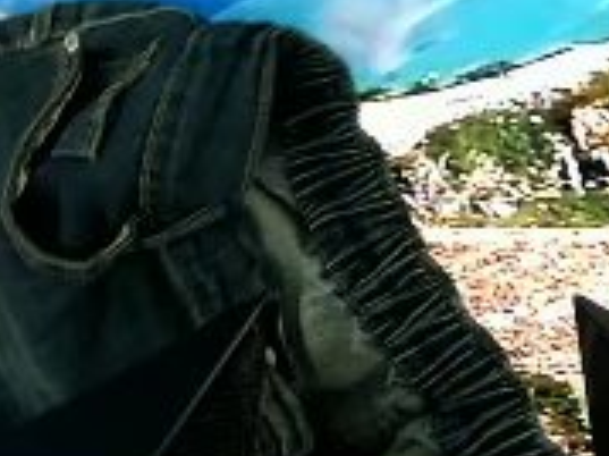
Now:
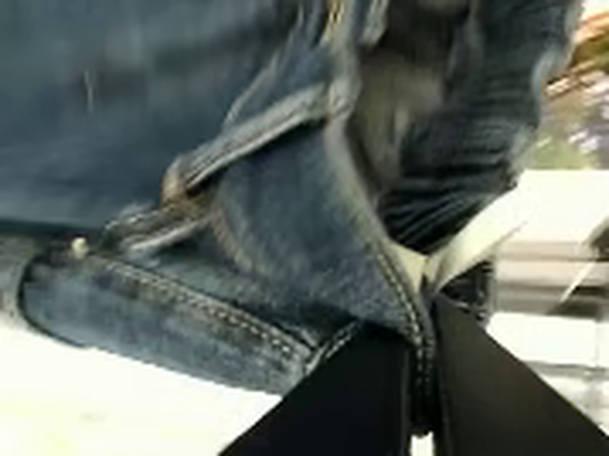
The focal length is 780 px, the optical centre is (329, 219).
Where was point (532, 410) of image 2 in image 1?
on the gripper
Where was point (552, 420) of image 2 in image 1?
on the gripper
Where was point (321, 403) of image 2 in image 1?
on the gripper
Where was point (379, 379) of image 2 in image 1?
on the gripper
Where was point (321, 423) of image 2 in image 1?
on the gripper
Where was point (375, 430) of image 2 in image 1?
on the gripper
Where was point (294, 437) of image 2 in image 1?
on the gripper
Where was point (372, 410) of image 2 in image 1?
on the gripper
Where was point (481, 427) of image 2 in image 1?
on the gripper
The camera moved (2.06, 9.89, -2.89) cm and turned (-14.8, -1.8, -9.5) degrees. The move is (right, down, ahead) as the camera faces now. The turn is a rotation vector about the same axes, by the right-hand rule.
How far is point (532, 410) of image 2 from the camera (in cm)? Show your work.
Same point in image 1: it moves with the camera, so can't triangulate
Depth by eye ≈ 11.2 cm
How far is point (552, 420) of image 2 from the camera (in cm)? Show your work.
Same point in image 1: it moves with the camera, so can't triangulate
Depth by eye ≈ 10.8 cm
